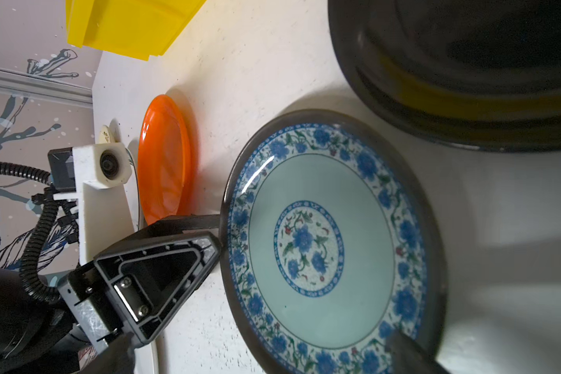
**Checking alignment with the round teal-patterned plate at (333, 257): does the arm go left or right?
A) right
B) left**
A)

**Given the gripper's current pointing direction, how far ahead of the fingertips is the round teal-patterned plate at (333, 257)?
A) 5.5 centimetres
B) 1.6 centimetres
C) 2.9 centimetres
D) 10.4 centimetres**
A)

